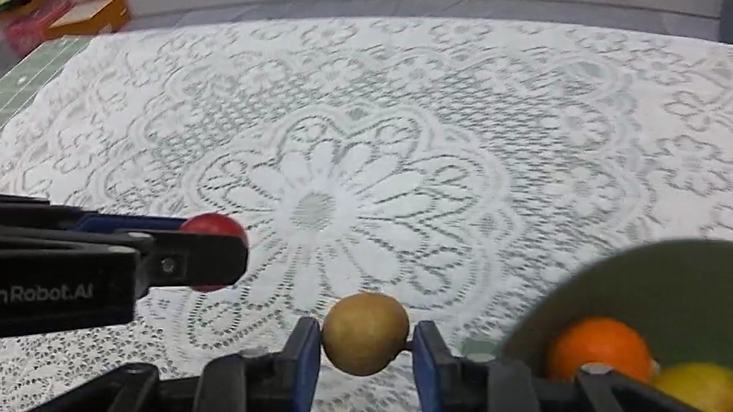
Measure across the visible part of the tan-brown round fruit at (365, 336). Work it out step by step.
Real size ≈ 2.3 cm
Edge pixels: (365, 292), (365, 376)
Size in the image = 376 − 292 = 84 px
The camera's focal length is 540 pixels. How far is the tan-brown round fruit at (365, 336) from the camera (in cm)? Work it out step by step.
Distance = focal length × real size ÷ size in the image = 540 × 2.3 ÷ 84 = 14.8 cm
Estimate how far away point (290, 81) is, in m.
0.49
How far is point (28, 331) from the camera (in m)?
0.10
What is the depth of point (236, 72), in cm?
51.7
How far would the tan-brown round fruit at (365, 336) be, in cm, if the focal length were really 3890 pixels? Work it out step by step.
Distance = focal length × real size ÷ size in the image = 3890 × 2.3 ÷ 84 = 106.5 cm
